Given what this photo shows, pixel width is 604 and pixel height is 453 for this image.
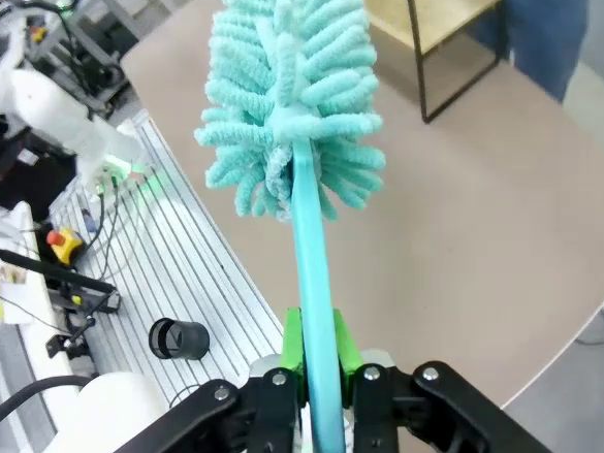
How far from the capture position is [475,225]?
1.637 ft

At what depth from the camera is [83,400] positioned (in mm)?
305

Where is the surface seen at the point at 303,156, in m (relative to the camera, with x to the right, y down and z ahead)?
(0.000, -0.028, 0.145)

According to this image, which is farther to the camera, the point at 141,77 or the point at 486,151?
the point at 141,77

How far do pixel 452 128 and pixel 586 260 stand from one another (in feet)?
0.976

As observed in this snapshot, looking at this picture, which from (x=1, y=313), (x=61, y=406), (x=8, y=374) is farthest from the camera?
(x=1, y=313)

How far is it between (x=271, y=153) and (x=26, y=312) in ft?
3.147

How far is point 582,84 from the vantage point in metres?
1.363

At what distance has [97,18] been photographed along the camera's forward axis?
7.491 feet

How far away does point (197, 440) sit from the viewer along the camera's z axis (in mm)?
90

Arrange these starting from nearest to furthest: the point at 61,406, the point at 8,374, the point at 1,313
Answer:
the point at 61,406 → the point at 8,374 → the point at 1,313

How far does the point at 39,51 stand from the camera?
1.603m

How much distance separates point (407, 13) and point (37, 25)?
2.418m

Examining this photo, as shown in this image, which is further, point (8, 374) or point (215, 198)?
point (8, 374)

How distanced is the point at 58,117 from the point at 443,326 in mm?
845

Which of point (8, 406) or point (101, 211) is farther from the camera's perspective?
point (101, 211)

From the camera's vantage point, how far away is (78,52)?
76.51 inches

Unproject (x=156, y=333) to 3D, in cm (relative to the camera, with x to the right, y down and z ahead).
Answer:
(-28.2, 20.7, 65.9)

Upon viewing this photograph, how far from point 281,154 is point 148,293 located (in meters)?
0.769

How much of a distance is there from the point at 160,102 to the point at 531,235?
80.0 cm

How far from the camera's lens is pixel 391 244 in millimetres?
531

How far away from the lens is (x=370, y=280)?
525mm

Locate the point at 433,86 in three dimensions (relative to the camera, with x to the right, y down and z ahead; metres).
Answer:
(0.229, -0.246, 0.589)
